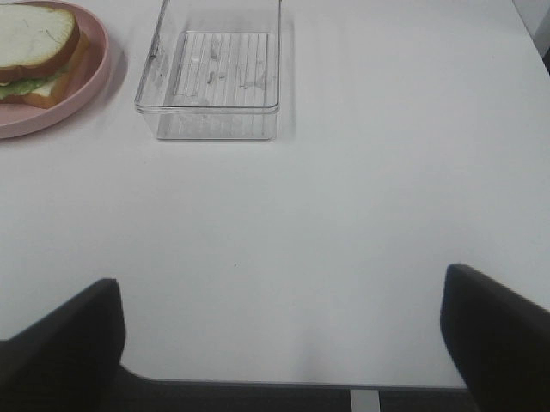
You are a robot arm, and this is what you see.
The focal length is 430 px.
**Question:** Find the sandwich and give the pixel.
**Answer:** <39, 53>

